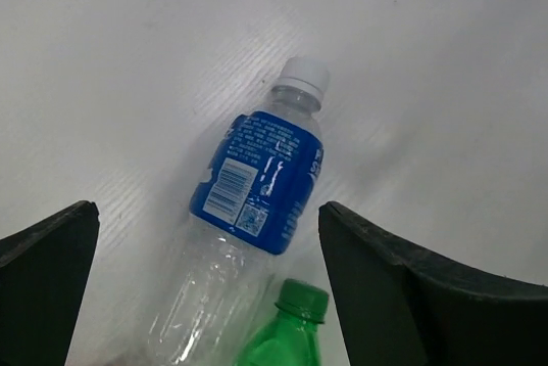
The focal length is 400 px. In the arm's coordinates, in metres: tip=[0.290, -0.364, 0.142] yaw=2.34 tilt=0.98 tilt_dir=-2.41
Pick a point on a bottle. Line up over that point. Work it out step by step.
Bottle: at (254, 190)
Where the gripper would land: (206, 204)
Offset right in the picture: about 0.026 m
Offset up in the picture: about 0.007 m
Picture right, in the arm's axes = (cos(yaw), sin(yaw)) = (cos(2.34), sin(2.34)) = (-0.696, 0.718)
Picture up, in the arm's axes = (-sin(yaw), cos(yaw)) = (-0.718, -0.696)
Move = offset right * picture right + offset up * picture up = 0.026 * (-0.696, 0.718) + 0.007 * (-0.718, -0.696) = (-0.023, 0.014) m
New position = tip + move = (0.290, -0.364) + (-0.023, 0.014) = (0.267, -0.350) m
Distance to move = sqrt((-0.023)^2 + 0.014^2) = 0.027 m
Lined up to begin with (within 0.02 m)? 0.027 >= 0.02, so no
